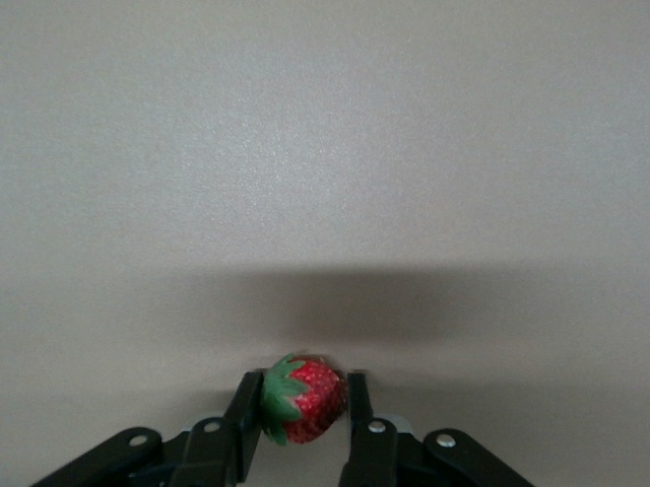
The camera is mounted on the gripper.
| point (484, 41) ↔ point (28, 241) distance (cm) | 19.7 |
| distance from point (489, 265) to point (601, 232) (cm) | 4.6 |
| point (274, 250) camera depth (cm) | 15.6 |
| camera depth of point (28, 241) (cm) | 15.7 |
